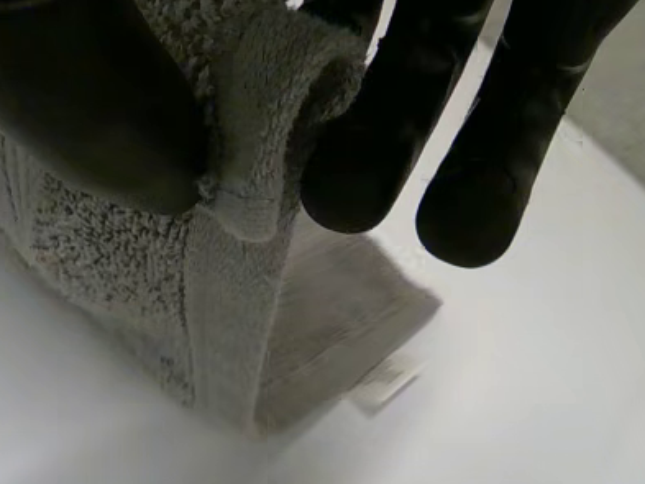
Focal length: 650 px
Query: Depth estimate for the spot at pixel 462,314, please. In m, please. Tell me briefly.
Result: Somewhere near 0.399 metres.
Query: What distance separates the spot at pixel 393,389 from the spot at pixel 462,314? In m, please. Tell me briefly.
Result: Best guess: 0.088 metres.
Query: Which has the lower depth value, the spot at pixel 393,389 or the spot at pixel 563,209? Tell me briefly.
Result: The spot at pixel 393,389, it seems.
Query: Depth of the spot at pixel 562,276 from the viewer? In m, please. Tell me briefly.
Result: Approximately 0.486 metres.
